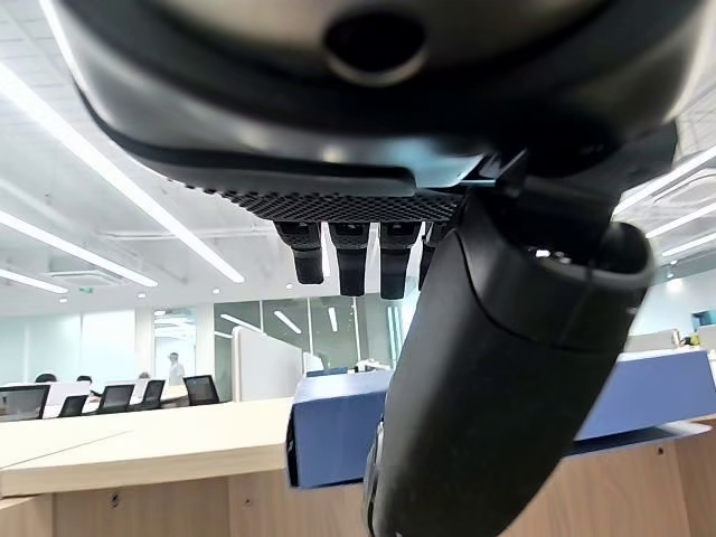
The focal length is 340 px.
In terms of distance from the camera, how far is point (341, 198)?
7.9 centimetres

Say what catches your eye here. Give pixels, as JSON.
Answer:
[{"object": "folder", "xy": [336, 431]}]

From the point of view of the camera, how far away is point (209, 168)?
0.06m

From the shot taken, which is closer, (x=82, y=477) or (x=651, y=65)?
(x=651, y=65)

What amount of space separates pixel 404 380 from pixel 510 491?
0.03 meters

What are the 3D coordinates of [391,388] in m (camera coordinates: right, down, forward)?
(0.004, 0.026, 0.081)

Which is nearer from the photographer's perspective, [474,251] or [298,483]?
[474,251]

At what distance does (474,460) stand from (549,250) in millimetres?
42

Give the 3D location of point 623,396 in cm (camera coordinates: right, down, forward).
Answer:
(15.0, 6.9, 20.3)

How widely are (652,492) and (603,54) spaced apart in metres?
0.73

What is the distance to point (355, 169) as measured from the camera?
6.1 cm

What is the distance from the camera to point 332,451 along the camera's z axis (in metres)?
0.16

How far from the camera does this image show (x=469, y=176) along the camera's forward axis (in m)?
0.06

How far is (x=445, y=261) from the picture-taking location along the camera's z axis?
6.4cm

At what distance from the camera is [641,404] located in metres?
0.20

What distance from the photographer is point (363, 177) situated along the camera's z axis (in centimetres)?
6.2

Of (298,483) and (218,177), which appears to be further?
(298,483)

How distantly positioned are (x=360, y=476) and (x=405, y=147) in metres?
0.16
